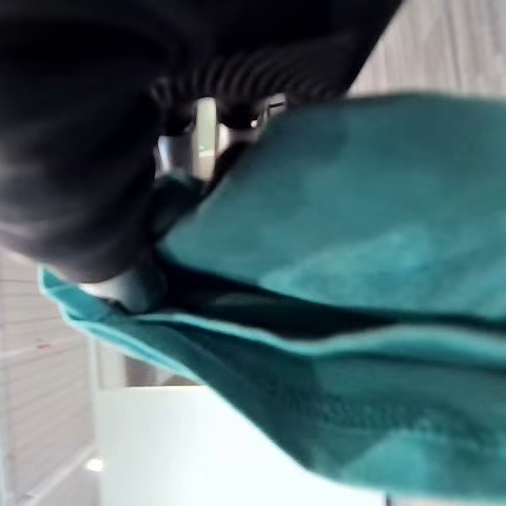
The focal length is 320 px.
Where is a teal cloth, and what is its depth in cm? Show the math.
Pixel: (397, 213)
Edges: (298, 111), (298, 462)
Apparent span = 462 - 111 = 351 px
Physical span: about 9.7 cm
Distance from the camera = focal length * physical span / apparent span = 320 * 9.7 / 351 = 8.8 cm
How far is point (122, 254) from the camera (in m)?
0.077
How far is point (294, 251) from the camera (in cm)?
9.2
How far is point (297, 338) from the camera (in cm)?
9.2
